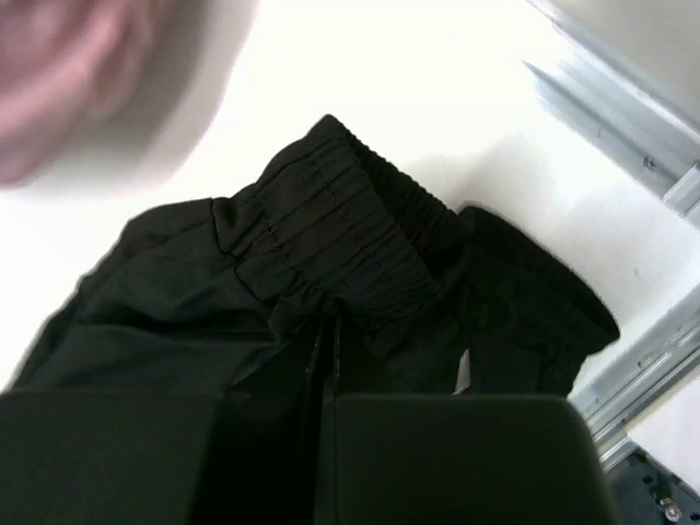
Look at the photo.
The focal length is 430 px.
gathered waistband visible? Yes
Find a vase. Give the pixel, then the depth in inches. No vase in view
